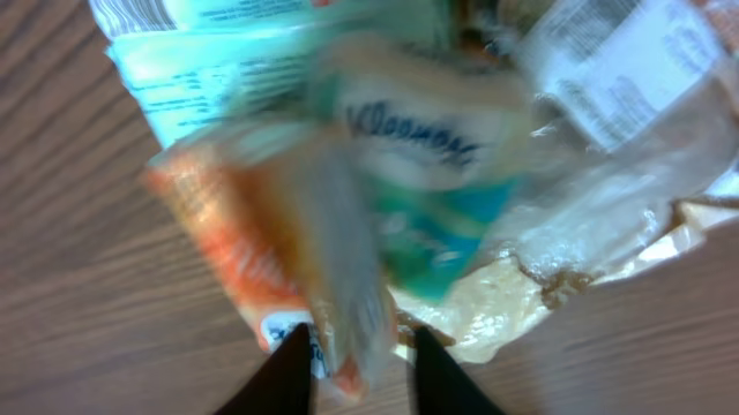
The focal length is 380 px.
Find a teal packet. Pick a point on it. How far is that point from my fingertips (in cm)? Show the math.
Where the fingertips would meet: at (365, 343), depth ≈ 9.5 cm
Teal packet: at (432, 111), depth ≈ 9.5 cm
Ahead = object depth - fingertip depth = 9.5 - 9.5 = 0.0 cm
Right of the fingertips ≈ 1.7 cm
Down from the fingertips ≈ -5.9 cm
Total distance = sqrt(ahead^2 + right^2 + down^2) = sqrt(0.0^2 + 1.7^2 + (-5.9)^2) = 6.1 cm
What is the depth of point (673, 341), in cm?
21.0
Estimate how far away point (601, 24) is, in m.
0.100
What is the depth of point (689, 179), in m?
0.134
